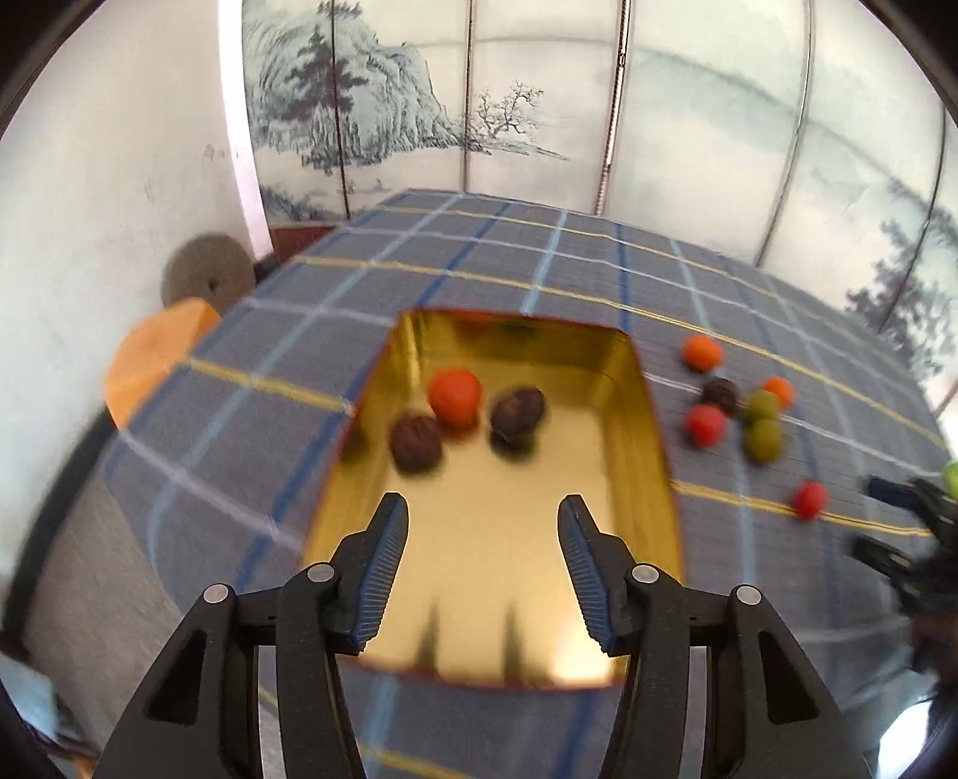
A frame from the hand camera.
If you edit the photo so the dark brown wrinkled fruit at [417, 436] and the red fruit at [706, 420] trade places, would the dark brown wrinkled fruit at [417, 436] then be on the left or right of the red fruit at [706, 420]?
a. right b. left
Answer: a. right
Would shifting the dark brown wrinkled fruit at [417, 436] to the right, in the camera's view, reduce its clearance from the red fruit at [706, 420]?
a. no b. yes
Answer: b. yes
